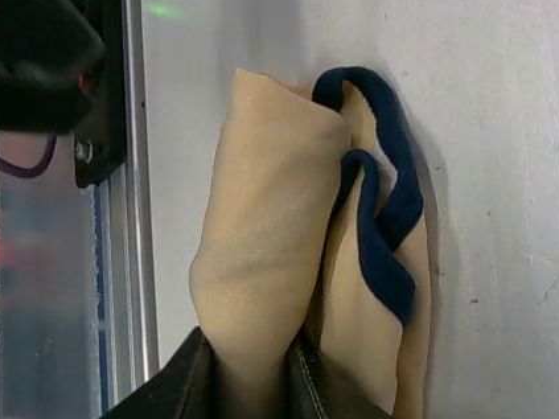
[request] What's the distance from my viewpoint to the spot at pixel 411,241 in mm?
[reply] Around 112 millimetres.
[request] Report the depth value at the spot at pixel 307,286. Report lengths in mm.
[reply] Around 120 millimetres.
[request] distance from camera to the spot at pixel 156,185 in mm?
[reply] Around 244 millimetres.
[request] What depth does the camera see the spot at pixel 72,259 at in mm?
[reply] Around 356 millimetres.
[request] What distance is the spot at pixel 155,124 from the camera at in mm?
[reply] Around 248 millimetres.
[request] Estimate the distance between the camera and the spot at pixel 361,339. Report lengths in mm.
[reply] Around 110 millimetres.
